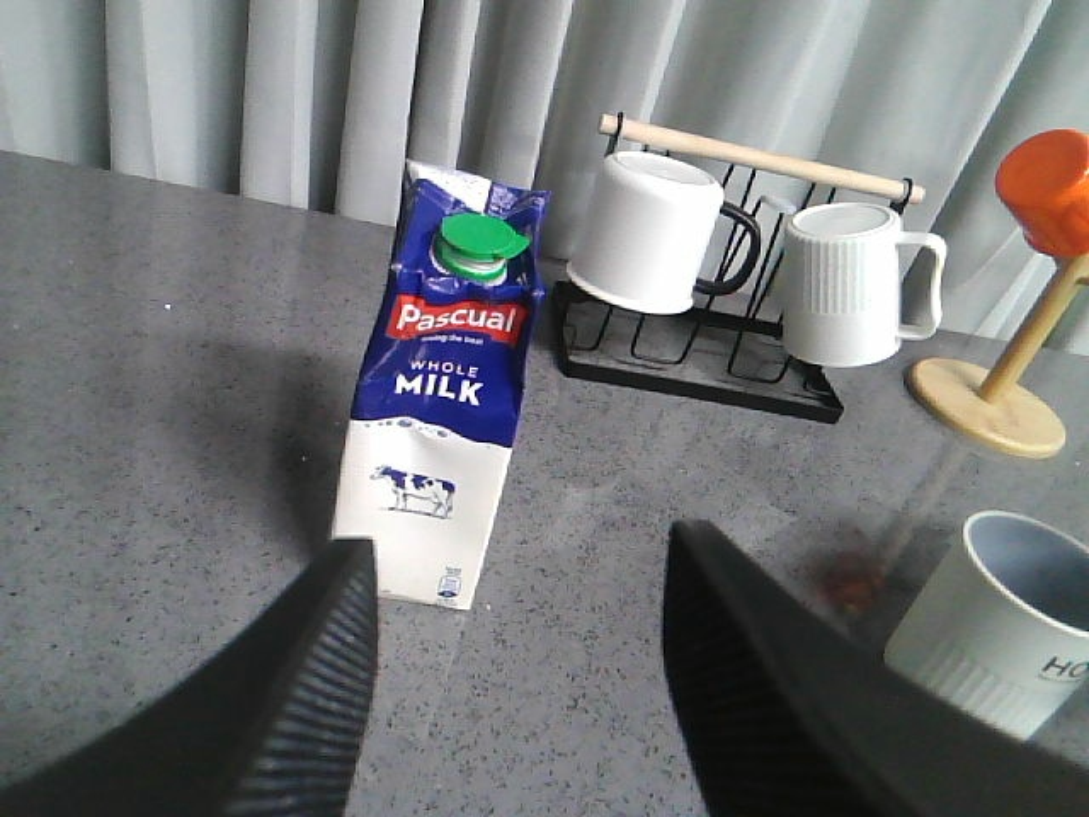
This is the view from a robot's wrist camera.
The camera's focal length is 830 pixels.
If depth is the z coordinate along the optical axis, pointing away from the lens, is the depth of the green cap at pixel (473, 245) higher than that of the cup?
no
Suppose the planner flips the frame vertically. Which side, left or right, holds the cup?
right
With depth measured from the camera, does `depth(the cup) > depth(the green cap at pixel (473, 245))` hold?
yes
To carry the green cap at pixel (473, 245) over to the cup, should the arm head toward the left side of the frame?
no
